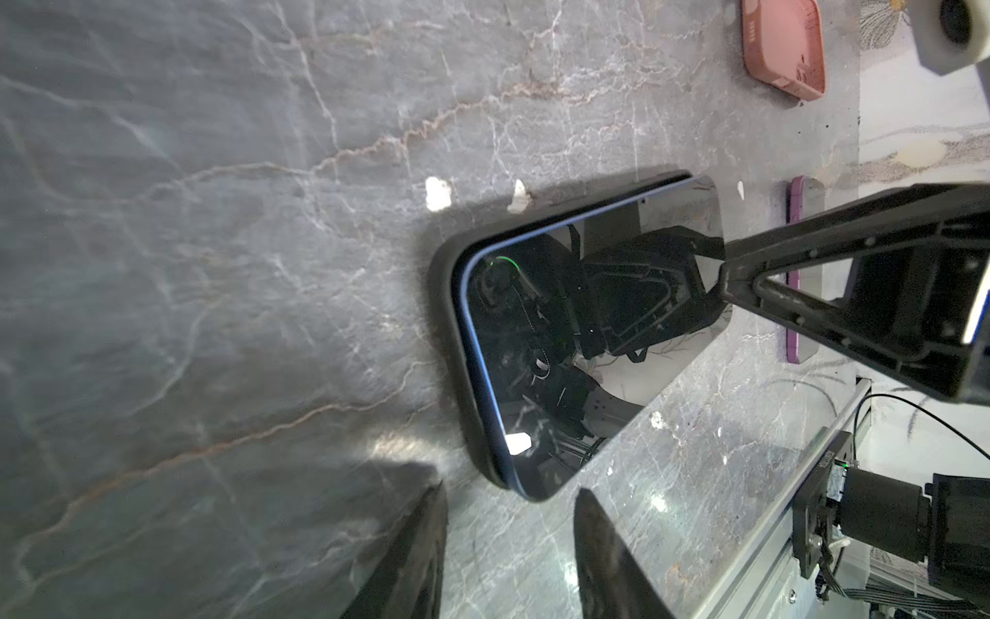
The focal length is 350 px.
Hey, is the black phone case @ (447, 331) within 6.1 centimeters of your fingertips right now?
yes
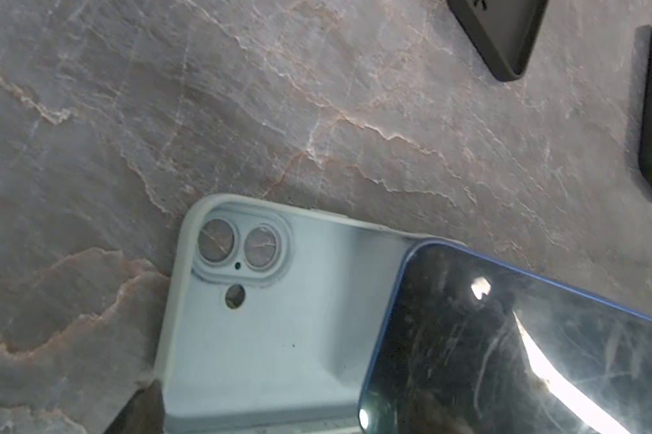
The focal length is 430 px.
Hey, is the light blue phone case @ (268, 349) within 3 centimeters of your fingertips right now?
no
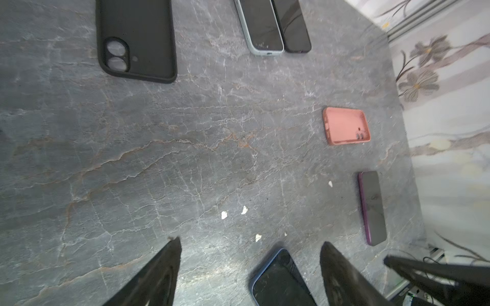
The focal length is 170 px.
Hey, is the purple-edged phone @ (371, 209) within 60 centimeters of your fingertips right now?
yes
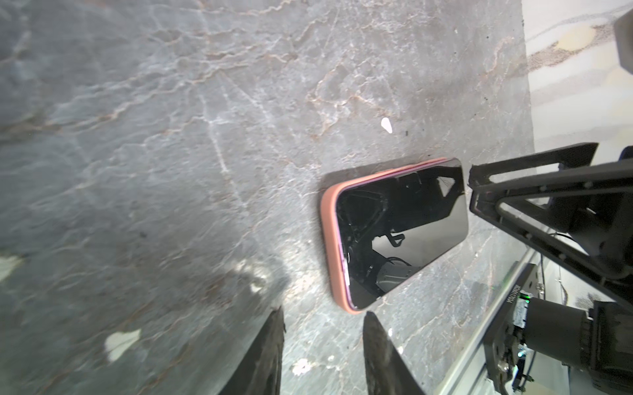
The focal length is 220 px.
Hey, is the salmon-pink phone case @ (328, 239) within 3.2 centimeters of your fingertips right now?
no
